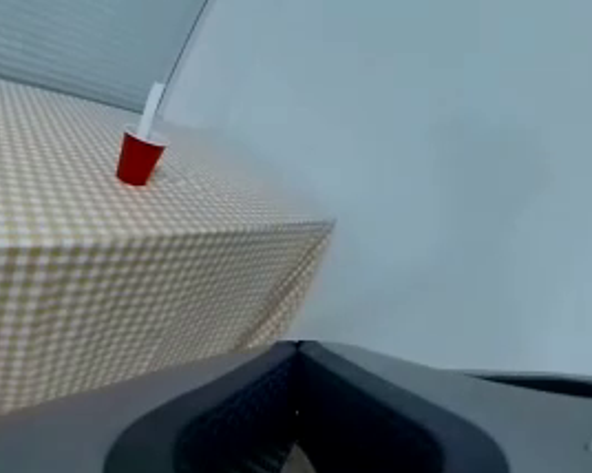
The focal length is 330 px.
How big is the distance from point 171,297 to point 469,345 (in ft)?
2.276

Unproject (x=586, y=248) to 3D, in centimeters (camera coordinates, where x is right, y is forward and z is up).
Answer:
(62.9, 59.8, -4.4)

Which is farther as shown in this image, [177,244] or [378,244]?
[378,244]

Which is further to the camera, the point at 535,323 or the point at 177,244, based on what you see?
the point at 535,323

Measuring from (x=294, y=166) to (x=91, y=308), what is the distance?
0.661 metres

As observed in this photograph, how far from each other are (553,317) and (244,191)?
75.1 cm

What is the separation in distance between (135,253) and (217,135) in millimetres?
733

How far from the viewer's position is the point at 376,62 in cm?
73.0

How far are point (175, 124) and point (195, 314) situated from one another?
65.9cm

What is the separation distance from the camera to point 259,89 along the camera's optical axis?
909 mm

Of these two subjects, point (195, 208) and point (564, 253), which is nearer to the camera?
point (195, 208)

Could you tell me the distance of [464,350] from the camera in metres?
0.766

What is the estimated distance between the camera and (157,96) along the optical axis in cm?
46.6

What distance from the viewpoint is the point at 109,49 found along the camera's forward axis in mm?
707

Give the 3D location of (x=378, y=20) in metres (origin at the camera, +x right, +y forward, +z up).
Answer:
(0.207, 0.700, 0.523)

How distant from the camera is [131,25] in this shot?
2.322 feet

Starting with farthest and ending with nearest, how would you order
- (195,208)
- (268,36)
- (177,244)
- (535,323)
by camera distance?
(268,36), (535,323), (195,208), (177,244)

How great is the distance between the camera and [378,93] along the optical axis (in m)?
0.747

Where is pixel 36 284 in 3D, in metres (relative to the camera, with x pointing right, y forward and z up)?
(-0.243, 0.268, -0.051)

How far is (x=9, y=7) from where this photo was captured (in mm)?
471

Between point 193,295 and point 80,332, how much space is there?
18.4cm

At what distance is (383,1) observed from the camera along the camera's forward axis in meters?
0.681

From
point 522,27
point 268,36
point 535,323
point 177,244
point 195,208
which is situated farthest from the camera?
point 268,36
